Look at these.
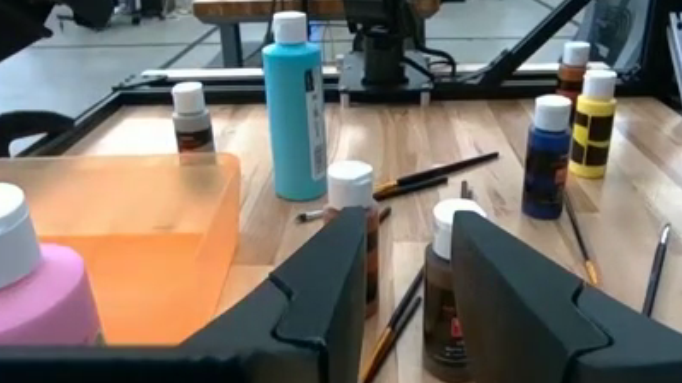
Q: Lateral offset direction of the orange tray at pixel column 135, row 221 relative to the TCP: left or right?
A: From what I can see, left.
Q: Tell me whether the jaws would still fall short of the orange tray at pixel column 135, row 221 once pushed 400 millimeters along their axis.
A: No.
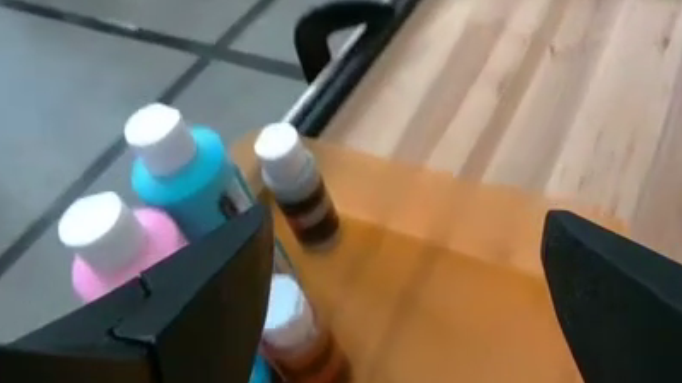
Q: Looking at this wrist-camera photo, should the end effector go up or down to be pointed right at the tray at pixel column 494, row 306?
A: Shift down, then it points at the tray at pixel column 494, row 306.
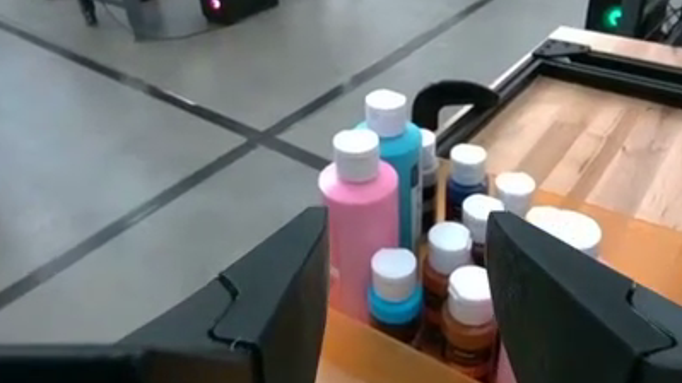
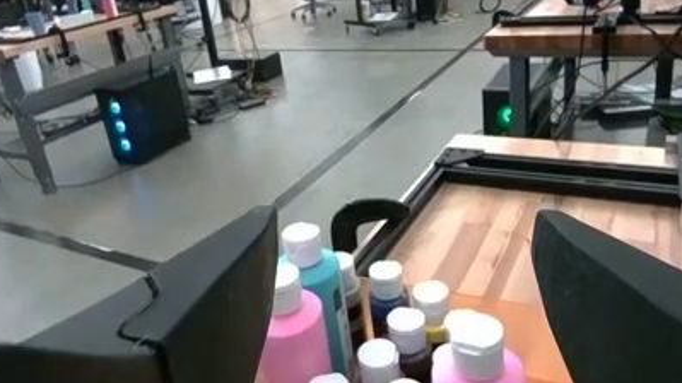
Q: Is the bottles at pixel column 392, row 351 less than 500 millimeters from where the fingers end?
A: Yes.
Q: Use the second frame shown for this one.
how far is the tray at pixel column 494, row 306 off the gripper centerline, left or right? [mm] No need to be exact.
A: Something like 70 millimeters to the right.
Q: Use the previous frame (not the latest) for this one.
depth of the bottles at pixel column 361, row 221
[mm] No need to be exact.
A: Maybe 328 millimeters.
